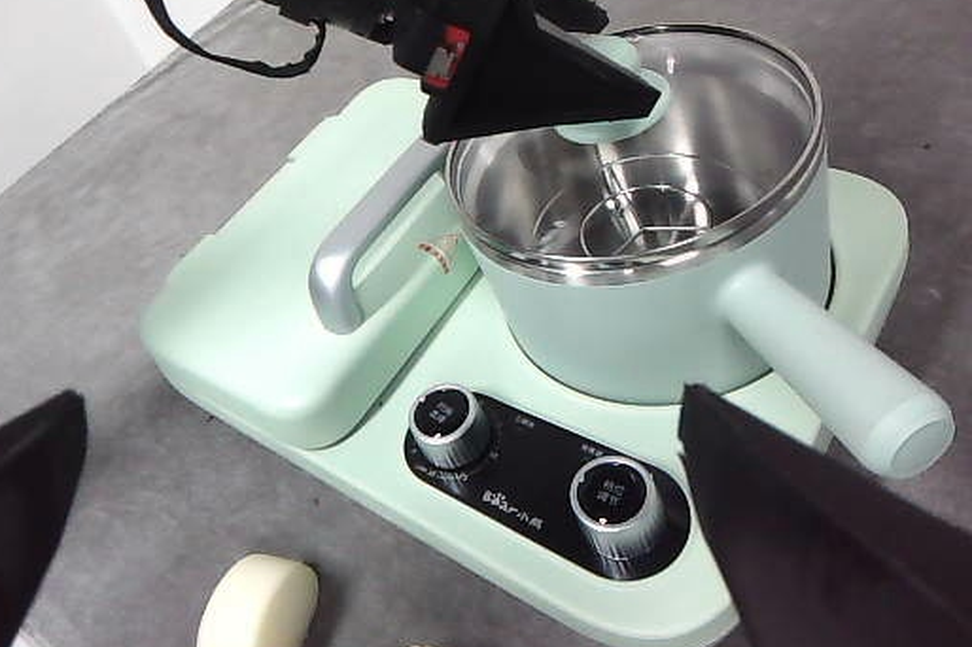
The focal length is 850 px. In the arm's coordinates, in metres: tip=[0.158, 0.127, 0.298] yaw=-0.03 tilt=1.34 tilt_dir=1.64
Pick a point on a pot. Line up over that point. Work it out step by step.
Pot: at (655, 260)
Where the gripper would land: below the picture
Gap right in the picture ≈ 0.052 m
Gap up in the picture ≈ 0.162 m
Picture right, in the arm's axes = (cos(yaw), sin(yaw)) = (cos(-0.03), sin(-0.03)) = (1.000, -0.030)
Picture up, in the arm's axes = (-sin(yaw), cos(yaw)) = (0.030, 1.000)
Move = gap right * picture right + gap up * picture up = 0.052 * (1.000, -0.030) + 0.162 * (0.030, 1.000) = (0.057, 0.160) m
Target = tip + move = (0.158, 0.127) + (0.057, 0.160) = (0.215, 0.287) m
Distance to move = sqrt(0.057^2 + 0.160^2) = 0.170 m
Already lined up (within 0.02 m)? 0.170 >= 0.02, so no
